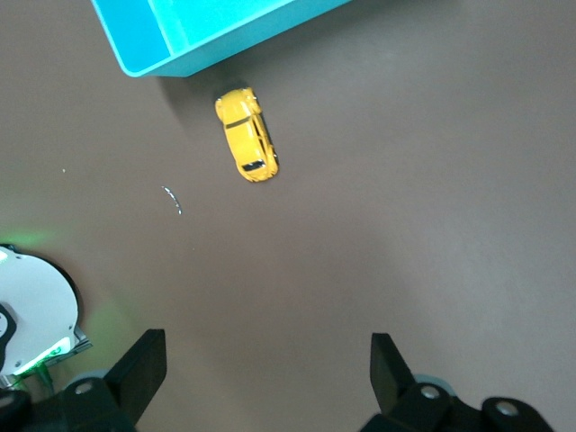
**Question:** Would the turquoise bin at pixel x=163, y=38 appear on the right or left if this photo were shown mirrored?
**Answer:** right

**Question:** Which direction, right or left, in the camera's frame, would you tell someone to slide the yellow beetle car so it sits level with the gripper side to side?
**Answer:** right

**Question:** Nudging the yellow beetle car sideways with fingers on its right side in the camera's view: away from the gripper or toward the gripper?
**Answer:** away from the gripper

